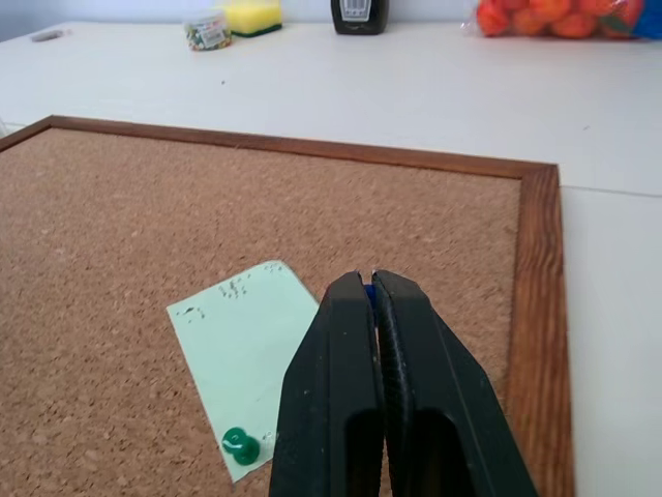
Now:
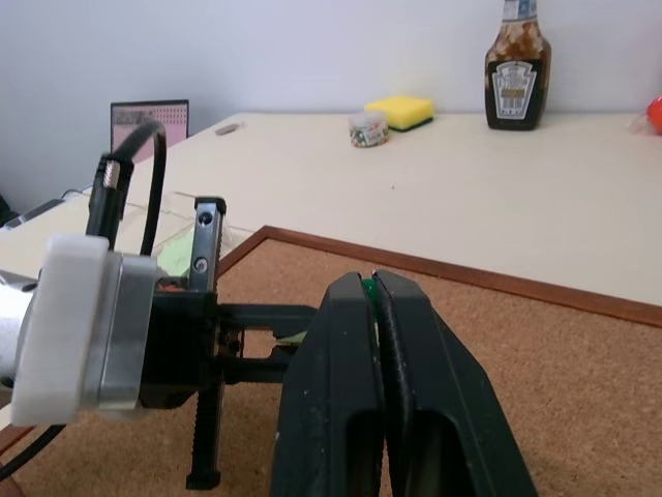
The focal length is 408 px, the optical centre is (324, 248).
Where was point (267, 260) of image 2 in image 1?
[44, 147]
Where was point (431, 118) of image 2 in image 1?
[280, 25]
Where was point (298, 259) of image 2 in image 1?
[83, 143]
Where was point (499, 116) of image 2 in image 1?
[344, 18]
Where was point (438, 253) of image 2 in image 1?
[250, 132]
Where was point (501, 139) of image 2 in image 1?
[349, 43]
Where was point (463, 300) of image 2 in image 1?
[259, 166]
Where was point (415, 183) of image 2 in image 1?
[246, 78]
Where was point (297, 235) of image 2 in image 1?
[90, 122]
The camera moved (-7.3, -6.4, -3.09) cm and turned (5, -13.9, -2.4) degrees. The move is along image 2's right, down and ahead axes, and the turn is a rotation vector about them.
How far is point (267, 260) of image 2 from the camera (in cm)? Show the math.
Match in image 1: (44, 147)
Lens distortion: small
Without the rotation = (44, 147) rotated by (-5, 13.9, 2.4) degrees = (177, 186)
Disparity in x = 177 - 267 = -90 px
Pixels from centre = 177 - 324 = -147 px
Depth = (focal length * move right - pixels from centre * move ahead) / disparity = (408 * (-7.3) - (-147) * (-3.09)) / (-90) = (-2978.4 - 454.23) / (-90) = -3432.63 / (-90) = 38.1 cm
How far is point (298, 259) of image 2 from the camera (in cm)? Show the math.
Match in image 1: (83, 143)
Lens distortion: small
Without the rotation = (83, 143) rotated by (-5, 13.9, 2.4) degrees = (208, 182)
Disparity in x = 208 - 298 = -90 px
Pixels from centre = 208 - 324 = -116 px
Depth = (focal length * move right - pixels from centre * move ahead) / disparity = (408 * (-7.3) - (-116) * (-3.09)) / (-90) = (-2978.4 - 358.44) / (-90) = -3336.84 / (-90) = 37.1 cm
